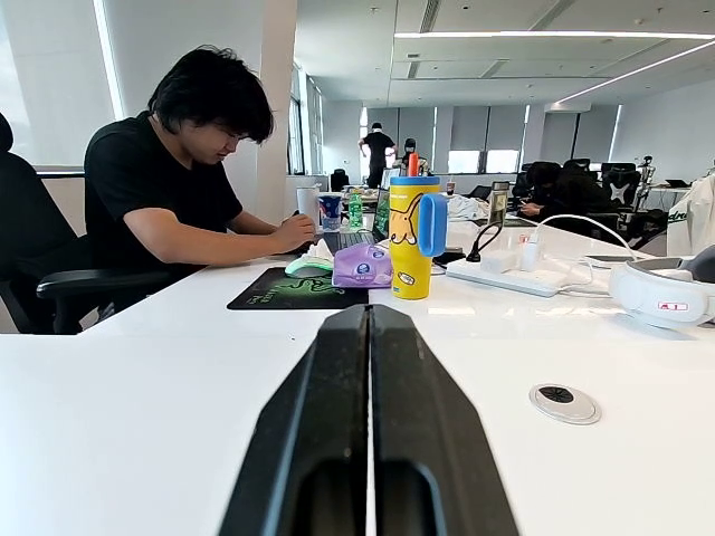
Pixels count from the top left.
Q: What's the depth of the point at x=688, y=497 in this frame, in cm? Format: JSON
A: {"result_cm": 22.1}
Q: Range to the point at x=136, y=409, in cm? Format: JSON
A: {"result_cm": 31.3}
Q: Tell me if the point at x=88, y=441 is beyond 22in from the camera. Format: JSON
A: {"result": false}
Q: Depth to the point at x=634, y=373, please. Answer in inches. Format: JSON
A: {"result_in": 14.4}
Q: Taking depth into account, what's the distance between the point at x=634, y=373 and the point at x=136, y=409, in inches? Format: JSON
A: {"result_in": 19.8}
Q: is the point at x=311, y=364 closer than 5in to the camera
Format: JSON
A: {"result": true}
